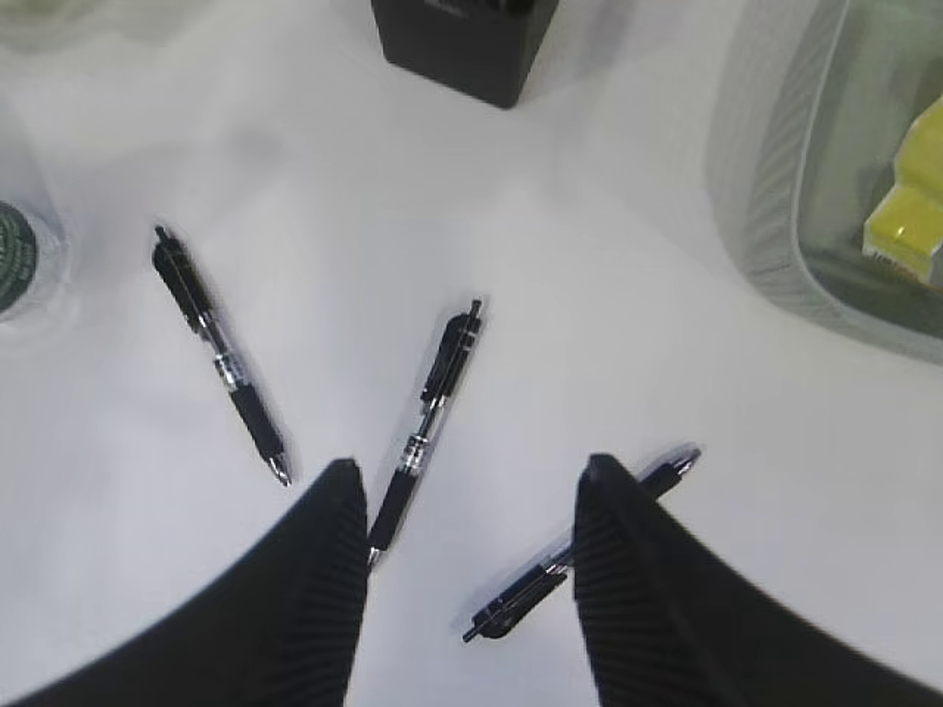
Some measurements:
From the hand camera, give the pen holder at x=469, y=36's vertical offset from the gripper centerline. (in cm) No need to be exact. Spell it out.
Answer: six centimetres up
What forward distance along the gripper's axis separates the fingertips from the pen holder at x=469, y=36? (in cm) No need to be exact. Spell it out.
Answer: twenty-four centimetres
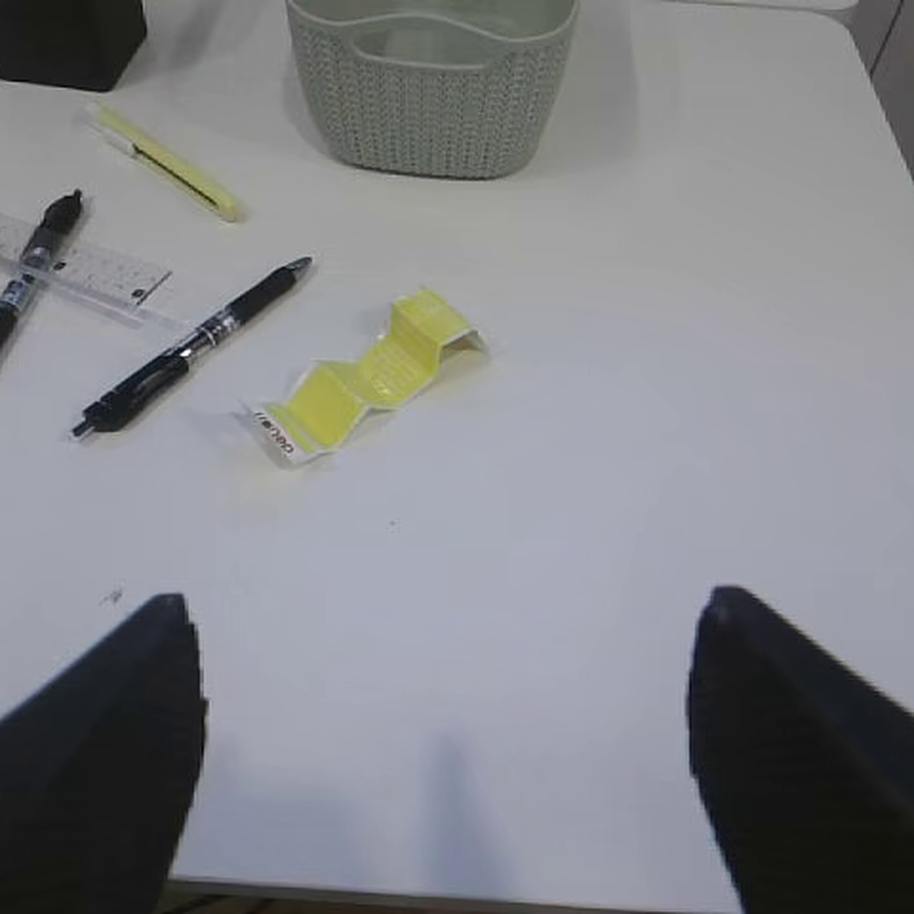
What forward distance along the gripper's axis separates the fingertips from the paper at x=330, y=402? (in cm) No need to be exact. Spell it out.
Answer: twenty-nine centimetres
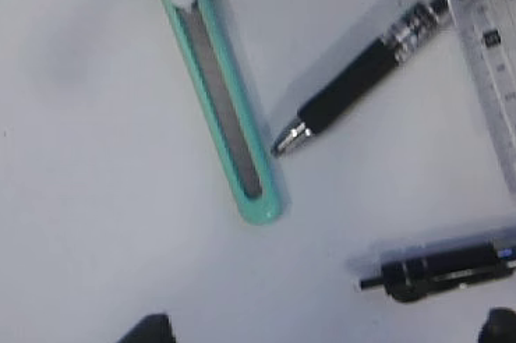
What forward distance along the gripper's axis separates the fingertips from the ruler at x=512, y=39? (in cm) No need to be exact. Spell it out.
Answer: thirteen centimetres
